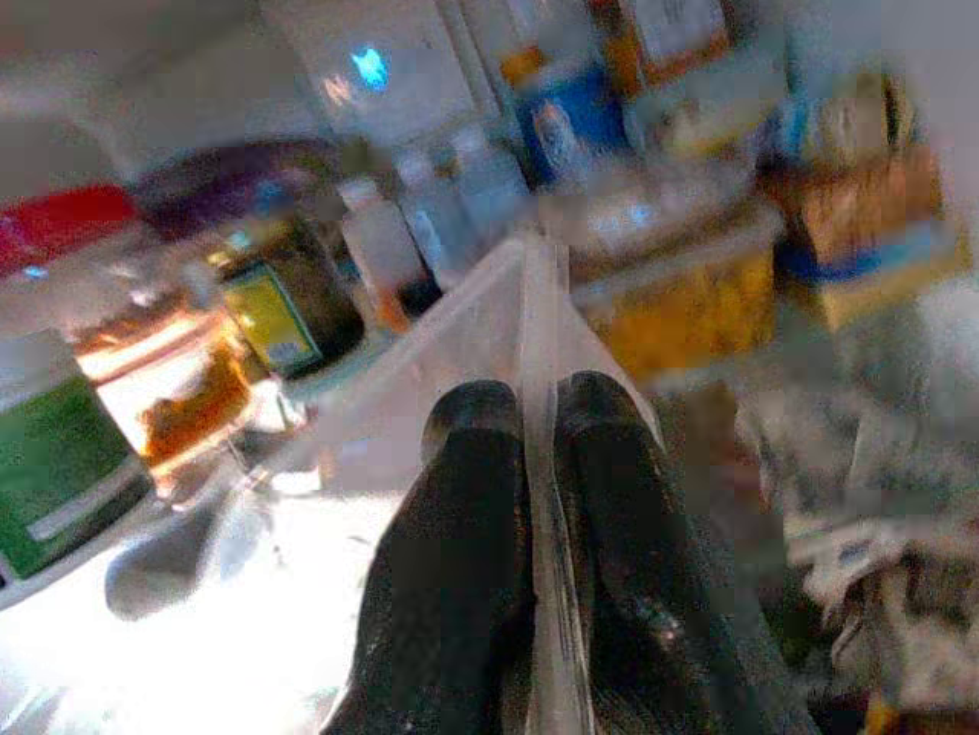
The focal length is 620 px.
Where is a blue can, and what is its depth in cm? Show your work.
Location: (569, 111)
Endpoints: (521, 133), (617, 99)
Apparent size = sqrt((617 - 521)^2 + (133 - 99)^2) = 102 px
Actual size: about 6.9 cm
Depth = focal length * actual size / apparent size = 620 * 6.9 / 102 = 41.9 cm
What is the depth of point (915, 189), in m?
0.311
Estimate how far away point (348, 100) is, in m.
0.506
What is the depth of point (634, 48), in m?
0.420
